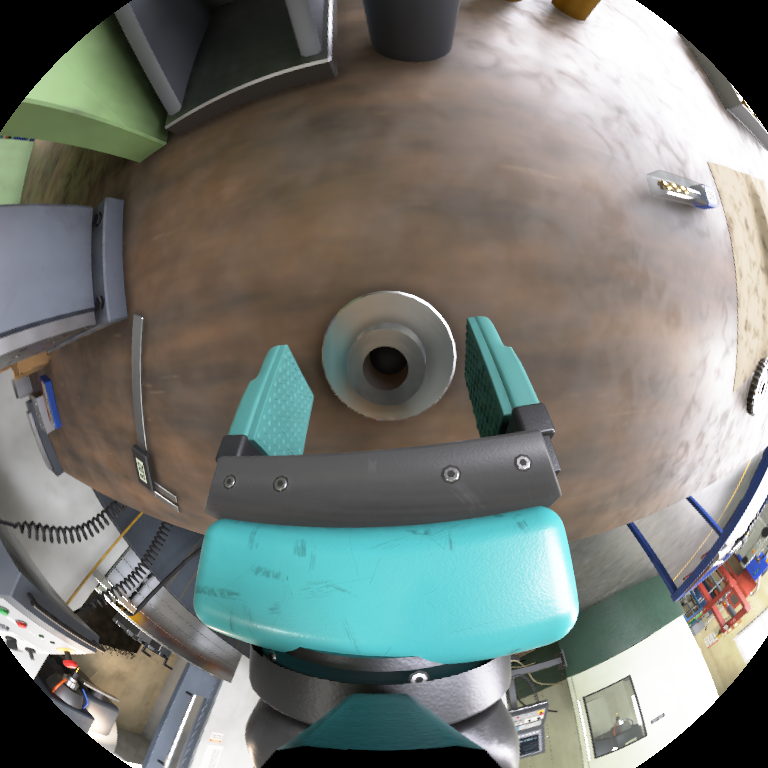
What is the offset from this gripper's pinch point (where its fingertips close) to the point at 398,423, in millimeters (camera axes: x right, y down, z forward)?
(11, 38, 53)

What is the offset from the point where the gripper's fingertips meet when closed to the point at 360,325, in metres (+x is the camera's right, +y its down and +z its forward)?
(-0.012, -0.022, 0.024)

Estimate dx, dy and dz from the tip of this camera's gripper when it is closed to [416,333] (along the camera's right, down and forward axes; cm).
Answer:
(2.0, -1.7, 2.3)

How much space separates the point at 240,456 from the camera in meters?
0.074

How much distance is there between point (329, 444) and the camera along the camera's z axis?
0.194 m

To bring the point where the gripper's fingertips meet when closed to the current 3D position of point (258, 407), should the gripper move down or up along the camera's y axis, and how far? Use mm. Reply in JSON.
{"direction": "down", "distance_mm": 20}

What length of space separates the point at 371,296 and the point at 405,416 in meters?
0.075

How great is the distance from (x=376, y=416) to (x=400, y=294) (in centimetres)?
7.5

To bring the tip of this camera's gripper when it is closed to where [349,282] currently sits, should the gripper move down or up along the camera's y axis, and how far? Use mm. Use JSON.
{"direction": "up", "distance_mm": 49}

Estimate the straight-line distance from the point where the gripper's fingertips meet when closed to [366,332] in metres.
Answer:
0.020

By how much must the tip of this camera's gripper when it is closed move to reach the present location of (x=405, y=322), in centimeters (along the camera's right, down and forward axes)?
(1.4, -2.3, 2.1)

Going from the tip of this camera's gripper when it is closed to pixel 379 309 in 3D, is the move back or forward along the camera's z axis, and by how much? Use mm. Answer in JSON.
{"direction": "forward", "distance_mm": 20}

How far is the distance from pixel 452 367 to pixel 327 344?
7.5cm

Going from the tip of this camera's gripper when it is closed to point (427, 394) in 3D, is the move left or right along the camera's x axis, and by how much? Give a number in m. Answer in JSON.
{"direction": "right", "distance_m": 0.028}

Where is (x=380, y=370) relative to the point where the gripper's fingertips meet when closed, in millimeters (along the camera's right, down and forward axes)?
(-1, 3, 42)

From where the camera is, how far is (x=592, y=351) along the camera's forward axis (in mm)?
155

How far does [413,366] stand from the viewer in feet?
0.464

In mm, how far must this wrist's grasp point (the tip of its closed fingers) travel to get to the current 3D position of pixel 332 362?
43

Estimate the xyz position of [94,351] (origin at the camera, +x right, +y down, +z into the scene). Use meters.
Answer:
(-0.331, -0.037, 0.190)

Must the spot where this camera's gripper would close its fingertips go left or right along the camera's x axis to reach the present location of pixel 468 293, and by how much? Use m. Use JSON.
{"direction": "right", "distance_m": 0.052}
